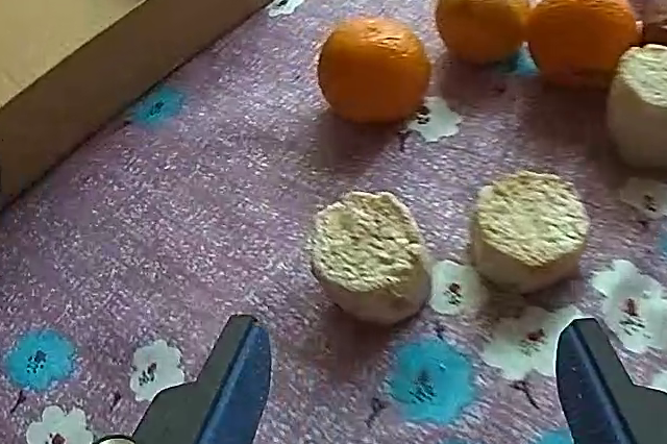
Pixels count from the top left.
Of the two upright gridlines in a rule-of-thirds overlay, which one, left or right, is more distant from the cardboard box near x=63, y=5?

right

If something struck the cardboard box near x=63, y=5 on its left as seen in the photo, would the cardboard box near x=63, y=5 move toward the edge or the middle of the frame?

the middle

